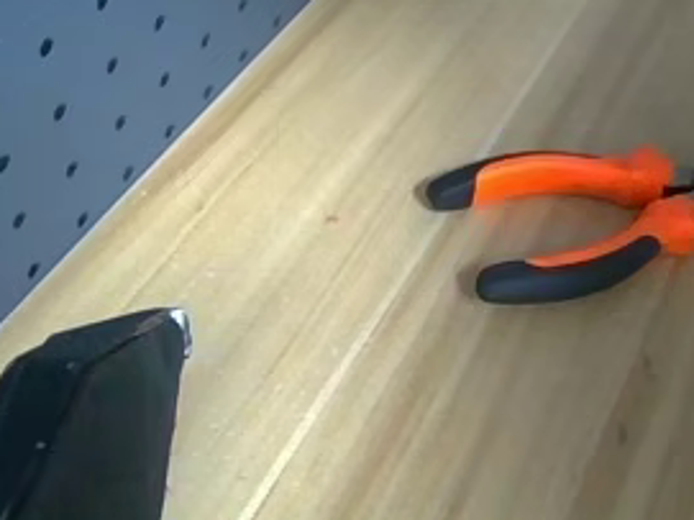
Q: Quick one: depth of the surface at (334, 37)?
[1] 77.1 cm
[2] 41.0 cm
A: [2] 41.0 cm
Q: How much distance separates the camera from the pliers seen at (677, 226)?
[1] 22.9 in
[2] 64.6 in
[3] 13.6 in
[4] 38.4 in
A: [3] 13.6 in
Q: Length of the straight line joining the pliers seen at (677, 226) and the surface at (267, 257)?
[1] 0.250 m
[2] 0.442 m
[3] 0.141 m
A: [3] 0.141 m
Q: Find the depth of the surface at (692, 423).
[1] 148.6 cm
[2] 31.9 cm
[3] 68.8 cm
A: [2] 31.9 cm
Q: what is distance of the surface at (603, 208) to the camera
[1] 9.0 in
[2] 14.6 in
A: [2] 14.6 in
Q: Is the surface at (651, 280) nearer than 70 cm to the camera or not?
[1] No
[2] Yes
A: [2] Yes
